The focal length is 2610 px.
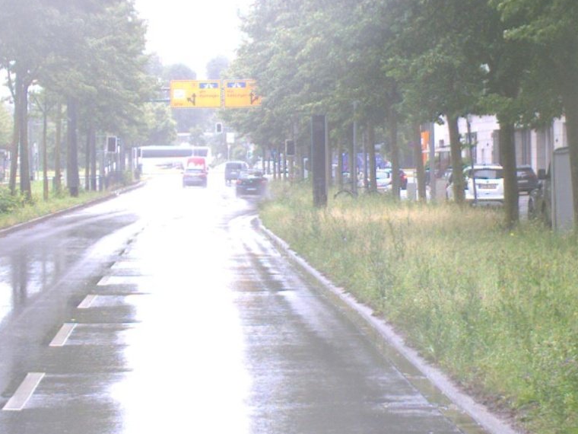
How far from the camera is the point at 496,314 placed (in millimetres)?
21648

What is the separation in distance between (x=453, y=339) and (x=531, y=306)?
1.11 m

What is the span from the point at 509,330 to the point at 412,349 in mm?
6377

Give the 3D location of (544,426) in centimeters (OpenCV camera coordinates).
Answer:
(153, 124, 1557)

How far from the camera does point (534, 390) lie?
56.7 ft

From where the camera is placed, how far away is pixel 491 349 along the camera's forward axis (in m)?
20.0

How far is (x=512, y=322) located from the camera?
21864mm

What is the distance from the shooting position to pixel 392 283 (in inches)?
1179

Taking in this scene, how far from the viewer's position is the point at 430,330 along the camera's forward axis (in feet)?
78.0

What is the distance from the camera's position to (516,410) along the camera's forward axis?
55.5 ft

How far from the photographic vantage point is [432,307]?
76.3 ft

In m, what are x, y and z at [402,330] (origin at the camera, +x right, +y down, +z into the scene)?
(1.18, 1.17, 26.94)

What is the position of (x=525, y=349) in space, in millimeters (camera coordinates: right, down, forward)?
(1803, 994, 19813)

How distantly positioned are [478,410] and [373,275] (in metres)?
14.6

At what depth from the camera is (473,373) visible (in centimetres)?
1978
